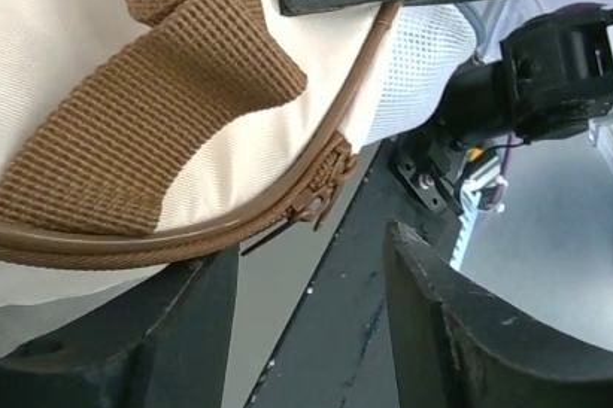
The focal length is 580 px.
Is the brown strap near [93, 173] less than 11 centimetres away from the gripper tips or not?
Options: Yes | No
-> Yes
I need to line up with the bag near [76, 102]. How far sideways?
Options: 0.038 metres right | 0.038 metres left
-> 0.038 metres left
